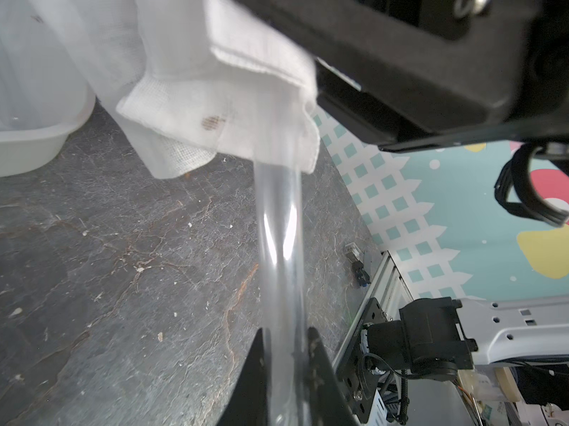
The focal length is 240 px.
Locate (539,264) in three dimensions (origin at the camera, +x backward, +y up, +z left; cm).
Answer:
(-50.0, -10.0, -53.3)

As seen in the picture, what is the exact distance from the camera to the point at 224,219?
29.1 cm

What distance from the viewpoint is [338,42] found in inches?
2.36

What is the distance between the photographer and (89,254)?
18.2 centimetres

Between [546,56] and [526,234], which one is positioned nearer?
[546,56]

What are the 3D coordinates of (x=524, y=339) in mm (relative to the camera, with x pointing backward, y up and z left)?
(-278, -137, -276)

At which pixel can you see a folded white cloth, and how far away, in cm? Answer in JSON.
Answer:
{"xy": [221, 92], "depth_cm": 7.3}

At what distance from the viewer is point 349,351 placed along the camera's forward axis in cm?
35.6

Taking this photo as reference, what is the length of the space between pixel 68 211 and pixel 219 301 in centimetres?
14.5

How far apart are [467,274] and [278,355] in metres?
0.676

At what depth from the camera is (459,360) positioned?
0.294 meters

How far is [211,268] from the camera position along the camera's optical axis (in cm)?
25.3

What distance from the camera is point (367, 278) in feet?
1.568

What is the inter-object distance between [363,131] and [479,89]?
0.044 meters

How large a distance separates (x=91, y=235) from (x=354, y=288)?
407 mm

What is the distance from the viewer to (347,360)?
340mm

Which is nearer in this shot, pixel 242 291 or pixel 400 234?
pixel 242 291

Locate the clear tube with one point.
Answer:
(281, 240)

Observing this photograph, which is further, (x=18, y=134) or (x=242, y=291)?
(x=242, y=291)
